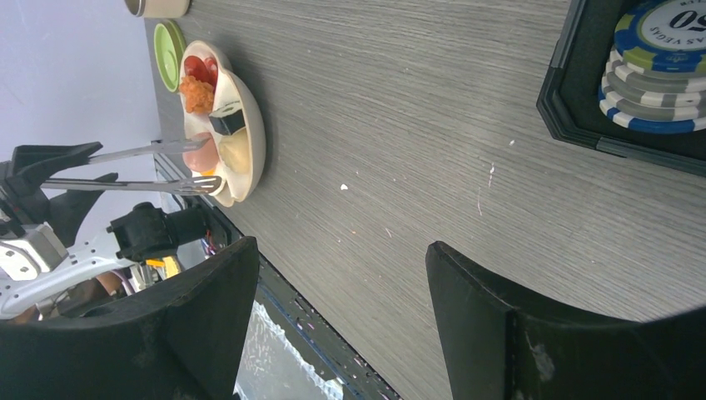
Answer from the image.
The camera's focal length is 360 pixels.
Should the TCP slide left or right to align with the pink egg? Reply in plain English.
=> Going by the photo, left.
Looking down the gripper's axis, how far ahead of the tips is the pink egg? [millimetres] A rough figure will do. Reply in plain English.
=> Estimated 268 millimetres.
